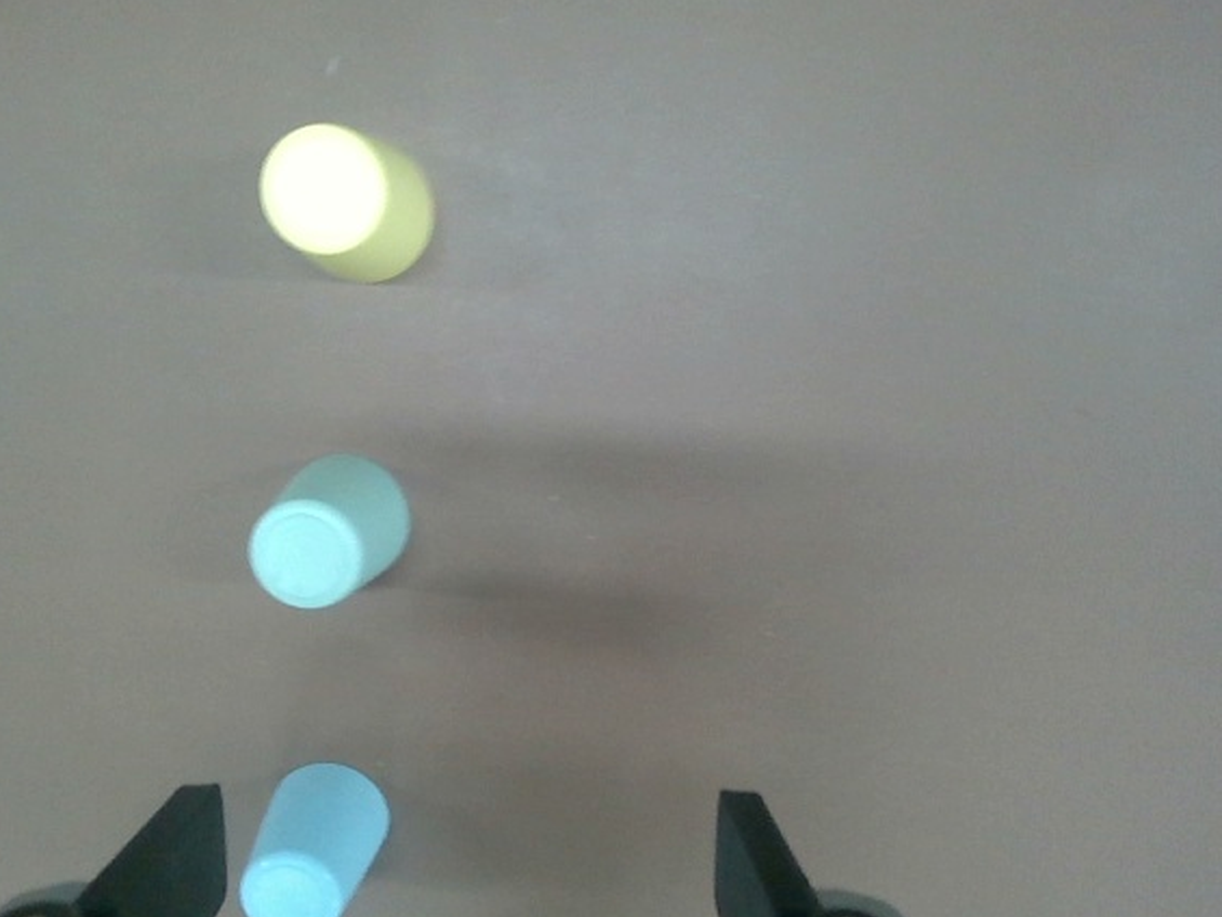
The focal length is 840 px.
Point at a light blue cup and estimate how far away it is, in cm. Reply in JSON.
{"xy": [325, 825], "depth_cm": 48.0}
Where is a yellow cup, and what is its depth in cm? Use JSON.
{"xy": [344, 197], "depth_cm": 36.8}
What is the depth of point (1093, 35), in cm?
42.8
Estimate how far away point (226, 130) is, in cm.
44.8
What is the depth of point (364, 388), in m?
0.48
